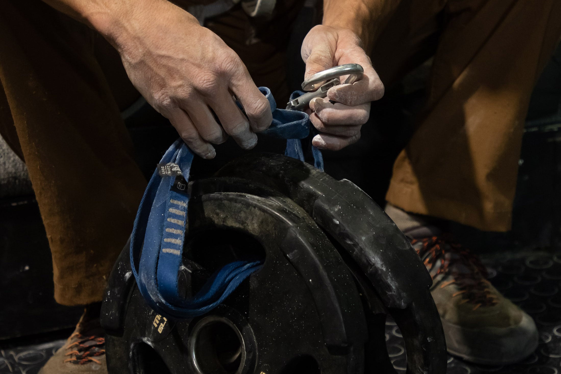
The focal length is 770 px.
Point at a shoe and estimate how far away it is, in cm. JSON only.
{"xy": [469, 300], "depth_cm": 89.5}
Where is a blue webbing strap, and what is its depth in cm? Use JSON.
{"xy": [172, 226], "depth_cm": 64.8}
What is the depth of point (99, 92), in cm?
83.6
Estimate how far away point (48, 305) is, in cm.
97.6
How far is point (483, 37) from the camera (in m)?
0.875
